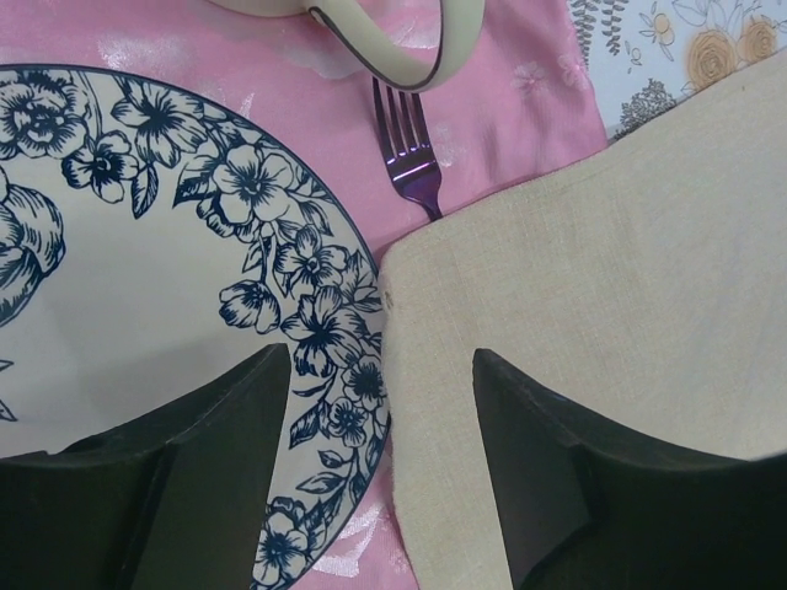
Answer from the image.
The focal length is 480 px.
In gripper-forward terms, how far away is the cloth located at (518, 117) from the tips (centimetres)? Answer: Approx. 12.6 cm
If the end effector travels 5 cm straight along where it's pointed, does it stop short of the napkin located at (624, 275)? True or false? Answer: True
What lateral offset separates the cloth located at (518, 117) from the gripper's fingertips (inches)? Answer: 2.5 in right
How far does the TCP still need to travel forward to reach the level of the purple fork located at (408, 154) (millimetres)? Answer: Approx. 104 mm
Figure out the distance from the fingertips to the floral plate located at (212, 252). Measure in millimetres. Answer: Approx. 84 mm
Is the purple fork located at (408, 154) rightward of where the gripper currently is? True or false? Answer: True
